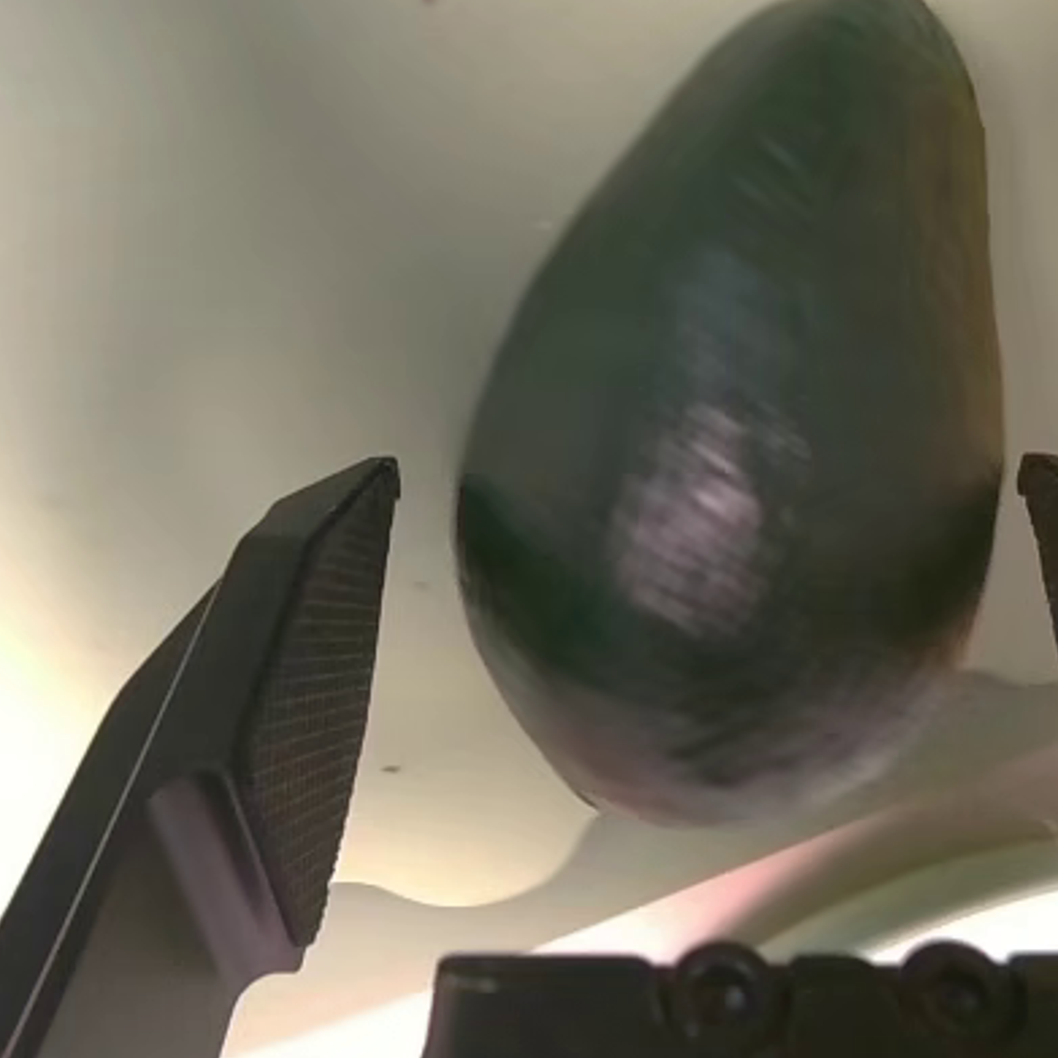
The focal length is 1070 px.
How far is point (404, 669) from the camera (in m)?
0.148
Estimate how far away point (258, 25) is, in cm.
11.9
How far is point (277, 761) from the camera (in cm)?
8.0
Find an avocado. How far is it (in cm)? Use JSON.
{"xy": [737, 445], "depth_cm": 9.4}
